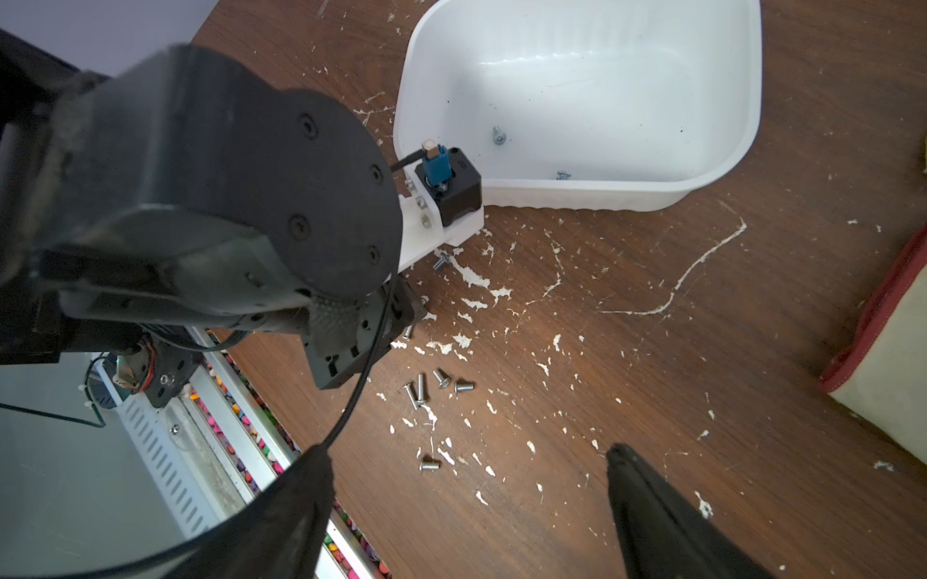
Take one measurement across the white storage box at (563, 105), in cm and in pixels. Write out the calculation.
Real size: about 24.0 cm
Opposite edges: (397, 105), (759, 105)
Apparent size = 759 - 397 = 362 px
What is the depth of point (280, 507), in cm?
7.6
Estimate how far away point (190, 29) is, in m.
0.46
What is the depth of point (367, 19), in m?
0.37
